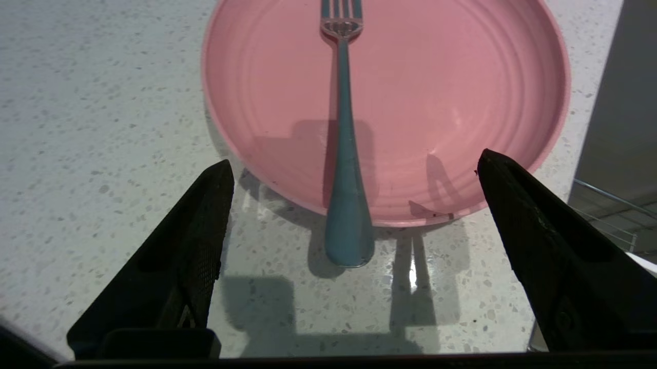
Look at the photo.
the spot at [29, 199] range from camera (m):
0.182
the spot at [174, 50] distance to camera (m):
0.213
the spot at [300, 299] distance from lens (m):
0.166
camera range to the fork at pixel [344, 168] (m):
0.159
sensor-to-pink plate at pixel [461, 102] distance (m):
0.196
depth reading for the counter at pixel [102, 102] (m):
0.201
